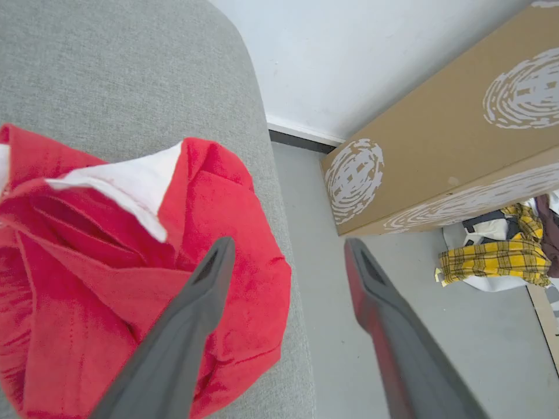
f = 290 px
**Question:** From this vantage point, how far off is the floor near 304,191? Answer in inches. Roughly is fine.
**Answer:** The floor near 304,191 sits about 29in away.

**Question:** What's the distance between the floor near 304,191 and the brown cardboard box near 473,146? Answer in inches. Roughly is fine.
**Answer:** Looks like 15in.

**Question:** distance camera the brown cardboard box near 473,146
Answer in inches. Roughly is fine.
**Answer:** The brown cardboard box near 473,146 sits about 19in away.

